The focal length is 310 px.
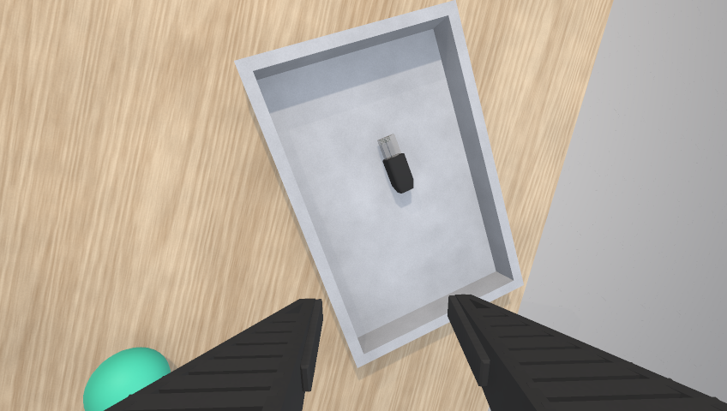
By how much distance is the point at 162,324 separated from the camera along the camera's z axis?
0.210 metres

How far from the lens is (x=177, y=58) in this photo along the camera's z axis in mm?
191

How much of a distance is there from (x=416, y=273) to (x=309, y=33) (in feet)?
0.635

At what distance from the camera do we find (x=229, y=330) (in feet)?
0.728

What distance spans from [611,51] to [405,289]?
1325 millimetres

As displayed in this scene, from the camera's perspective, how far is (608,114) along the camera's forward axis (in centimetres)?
111.2

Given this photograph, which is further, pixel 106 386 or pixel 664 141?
pixel 664 141

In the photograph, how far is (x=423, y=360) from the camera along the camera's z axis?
0.876 feet

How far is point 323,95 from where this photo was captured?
212mm

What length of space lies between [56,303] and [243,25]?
0.696ft

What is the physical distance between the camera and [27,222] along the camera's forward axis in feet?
0.601

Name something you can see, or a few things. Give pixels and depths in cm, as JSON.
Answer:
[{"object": "ball", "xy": [123, 377], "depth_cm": 17.5}, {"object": "plug", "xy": [396, 164], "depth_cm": 21.8}, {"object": "tray", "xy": [351, 187], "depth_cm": 22.6}]

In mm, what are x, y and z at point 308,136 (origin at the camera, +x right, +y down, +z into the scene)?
(-38, -48, 214)

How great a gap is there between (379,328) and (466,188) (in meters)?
0.133

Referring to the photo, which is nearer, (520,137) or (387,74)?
(387,74)

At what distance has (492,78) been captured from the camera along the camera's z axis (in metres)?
0.246

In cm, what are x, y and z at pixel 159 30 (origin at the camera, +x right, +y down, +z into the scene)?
(-12.4, -10.6, 18.6)
